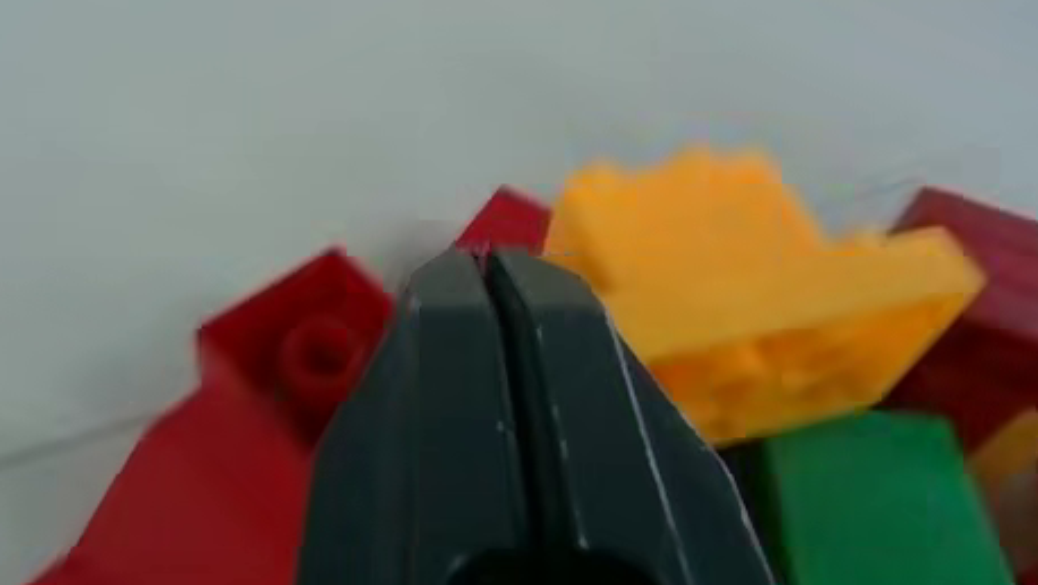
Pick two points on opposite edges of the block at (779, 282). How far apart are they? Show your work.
Actual size ≈ 4.7 cm
Edge pixels: (673, 162), (880, 397)
Apparent size = √((880 − 673)² + (397 − 162)²) = 313 px
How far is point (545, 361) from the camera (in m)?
0.07
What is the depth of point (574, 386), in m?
0.07
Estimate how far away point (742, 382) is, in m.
0.12
